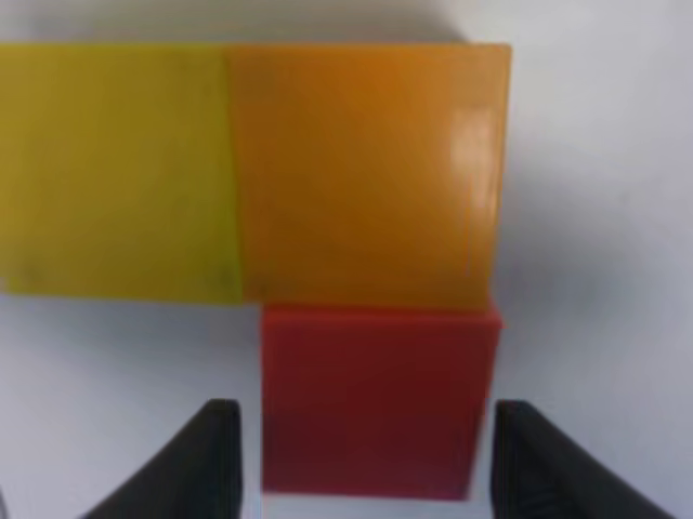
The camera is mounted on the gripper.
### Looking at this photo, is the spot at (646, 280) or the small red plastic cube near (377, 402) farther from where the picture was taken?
the spot at (646, 280)

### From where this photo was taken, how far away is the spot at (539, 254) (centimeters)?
The camera is 14.9 cm from the spot at (539, 254).

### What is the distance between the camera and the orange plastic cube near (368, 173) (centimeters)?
That's 10.8 cm.

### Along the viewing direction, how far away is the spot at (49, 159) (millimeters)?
111 mm or so.

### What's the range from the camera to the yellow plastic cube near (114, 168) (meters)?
The depth is 0.111 m.

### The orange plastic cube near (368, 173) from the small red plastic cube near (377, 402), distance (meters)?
Somewhere around 0.042 m.

